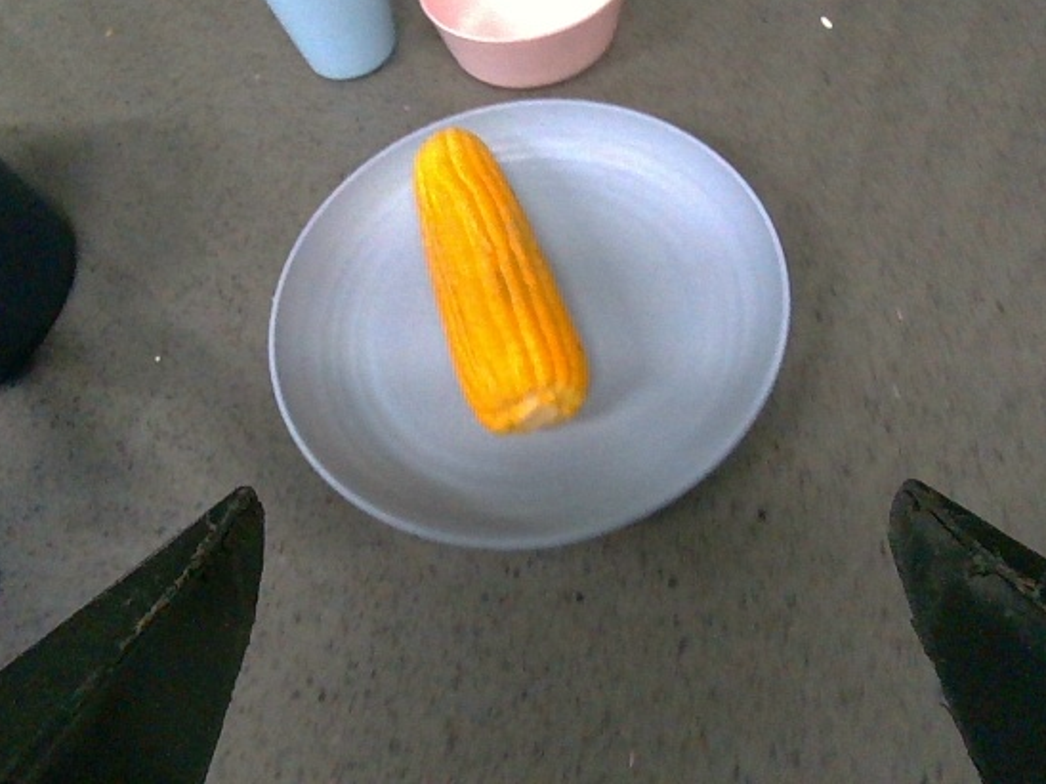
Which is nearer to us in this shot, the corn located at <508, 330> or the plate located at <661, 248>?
the corn

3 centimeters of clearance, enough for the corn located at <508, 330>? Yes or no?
no

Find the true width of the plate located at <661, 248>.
21.9 centimeters

